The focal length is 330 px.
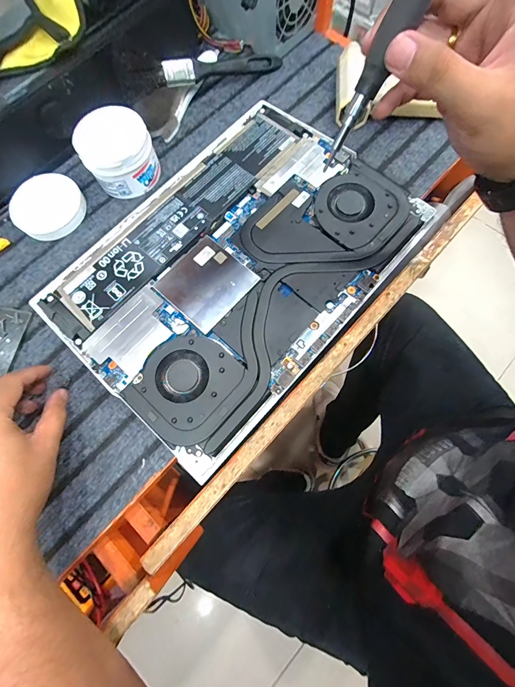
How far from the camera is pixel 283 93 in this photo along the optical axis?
0.414 m

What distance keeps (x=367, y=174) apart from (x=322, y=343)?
194 mm

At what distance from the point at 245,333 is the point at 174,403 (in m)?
0.090

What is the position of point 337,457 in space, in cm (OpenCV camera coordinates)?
(21.8, 31.0, 88.4)

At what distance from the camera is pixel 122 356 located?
0.305m

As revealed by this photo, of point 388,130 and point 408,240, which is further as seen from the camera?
point 388,130

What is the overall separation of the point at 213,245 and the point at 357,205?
0.156 metres

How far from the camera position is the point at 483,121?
0.195 m

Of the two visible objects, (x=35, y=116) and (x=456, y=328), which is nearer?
(x=35, y=116)

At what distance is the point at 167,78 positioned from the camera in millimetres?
383

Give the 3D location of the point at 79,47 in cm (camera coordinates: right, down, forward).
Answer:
(-18.4, -30.5, 33.5)

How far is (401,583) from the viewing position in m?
0.263

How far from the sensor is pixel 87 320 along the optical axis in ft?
1.042

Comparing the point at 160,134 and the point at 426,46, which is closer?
the point at 426,46

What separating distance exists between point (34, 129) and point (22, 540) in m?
0.401

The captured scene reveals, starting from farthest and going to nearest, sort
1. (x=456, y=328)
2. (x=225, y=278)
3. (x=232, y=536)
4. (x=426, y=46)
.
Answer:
(x=456, y=328)
(x=232, y=536)
(x=225, y=278)
(x=426, y=46)

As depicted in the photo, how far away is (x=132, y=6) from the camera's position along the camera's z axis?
0.347m

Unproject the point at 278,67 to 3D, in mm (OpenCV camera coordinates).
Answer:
(27, -363, 428)

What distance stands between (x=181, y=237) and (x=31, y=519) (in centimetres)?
27.2

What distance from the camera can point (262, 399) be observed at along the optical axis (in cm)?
29.6

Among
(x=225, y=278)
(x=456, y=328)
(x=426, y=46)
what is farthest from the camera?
(x=456, y=328)

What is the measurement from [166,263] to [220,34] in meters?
0.369

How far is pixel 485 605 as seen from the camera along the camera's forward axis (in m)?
0.206
